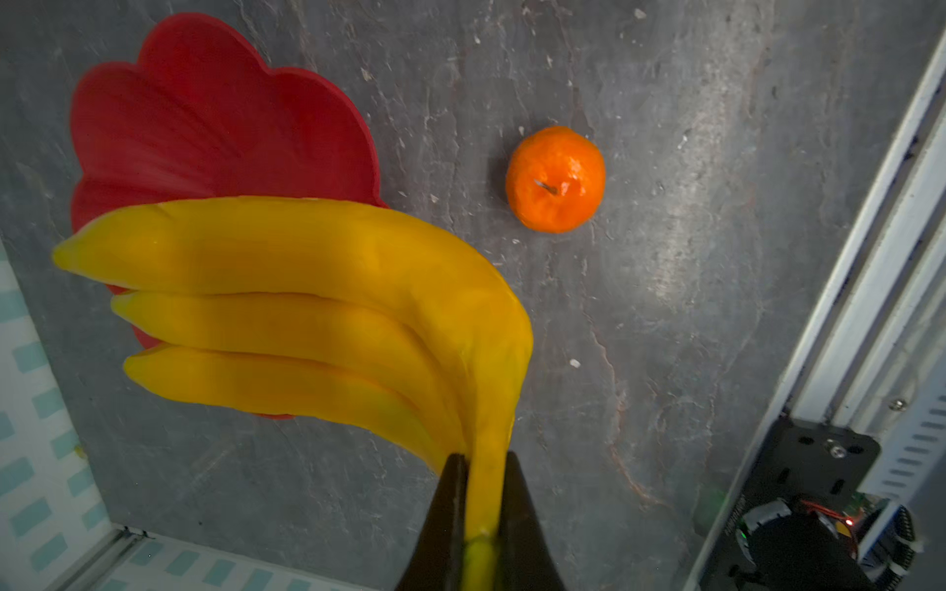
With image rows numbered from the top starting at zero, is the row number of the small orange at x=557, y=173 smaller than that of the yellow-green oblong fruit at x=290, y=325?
yes
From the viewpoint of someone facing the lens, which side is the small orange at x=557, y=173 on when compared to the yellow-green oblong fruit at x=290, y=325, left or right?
left
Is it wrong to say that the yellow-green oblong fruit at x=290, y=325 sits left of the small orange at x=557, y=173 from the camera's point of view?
no
